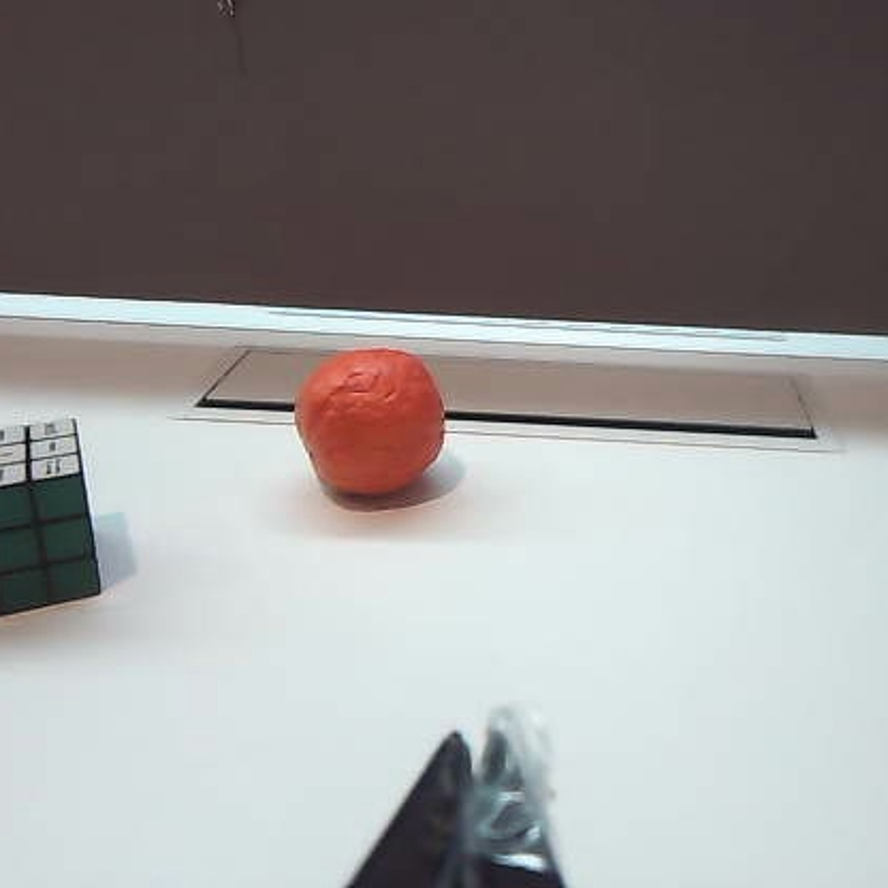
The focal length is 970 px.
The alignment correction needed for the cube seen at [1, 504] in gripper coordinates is 0.214 m left and 0.157 m down.
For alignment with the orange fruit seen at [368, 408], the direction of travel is left.
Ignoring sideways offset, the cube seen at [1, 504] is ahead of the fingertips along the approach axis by 0.225 m.
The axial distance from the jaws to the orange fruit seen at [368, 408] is 0.313 m.
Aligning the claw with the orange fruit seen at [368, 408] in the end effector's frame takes 0.093 m left and 0.169 m down.
